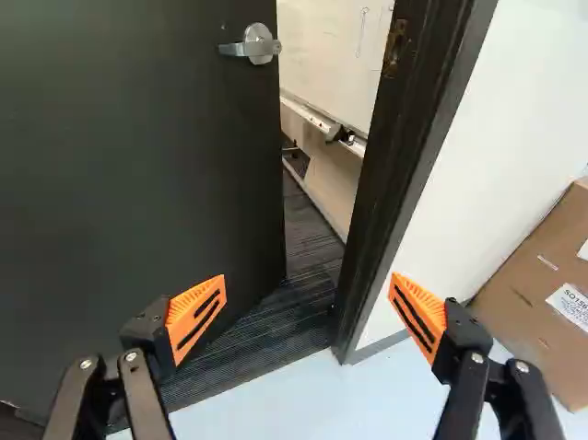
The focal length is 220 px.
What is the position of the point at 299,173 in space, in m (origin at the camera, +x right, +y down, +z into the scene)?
(0.058, -0.457, 2.172)

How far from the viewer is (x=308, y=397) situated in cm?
77.4

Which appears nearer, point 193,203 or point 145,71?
point 145,71

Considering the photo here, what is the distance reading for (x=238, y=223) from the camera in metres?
0.771

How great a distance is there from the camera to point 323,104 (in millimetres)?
1182

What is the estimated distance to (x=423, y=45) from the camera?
0.281 meters

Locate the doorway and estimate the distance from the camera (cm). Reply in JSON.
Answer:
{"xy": [257, 339], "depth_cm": 94.7}

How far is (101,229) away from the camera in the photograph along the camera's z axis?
48.5cm

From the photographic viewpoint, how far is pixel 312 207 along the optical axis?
1744 mm

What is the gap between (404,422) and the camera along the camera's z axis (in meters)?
0.702

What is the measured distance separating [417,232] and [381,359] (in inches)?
27.20

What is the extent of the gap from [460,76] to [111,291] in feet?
2.674

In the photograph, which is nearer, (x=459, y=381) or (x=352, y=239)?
(x=459, y=381)

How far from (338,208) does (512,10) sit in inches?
48.08

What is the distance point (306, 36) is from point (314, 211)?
1.049 metres

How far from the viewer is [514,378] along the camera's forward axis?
87 millimetres

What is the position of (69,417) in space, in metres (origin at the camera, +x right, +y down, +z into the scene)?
(-0.084, 0.074, 0.077)

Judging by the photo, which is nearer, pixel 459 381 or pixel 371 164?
pixel 459 381
